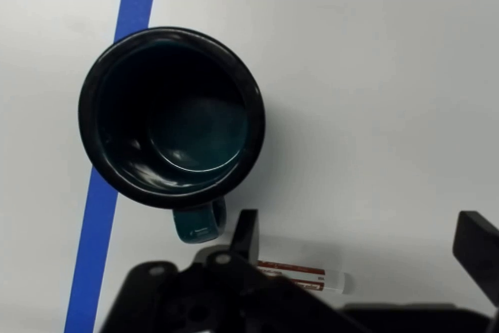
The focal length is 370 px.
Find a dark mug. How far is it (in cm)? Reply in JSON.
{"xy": [173, 121], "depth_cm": 28.0}
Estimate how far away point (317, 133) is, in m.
0.308
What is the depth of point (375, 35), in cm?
29.8
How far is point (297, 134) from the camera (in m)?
0.307
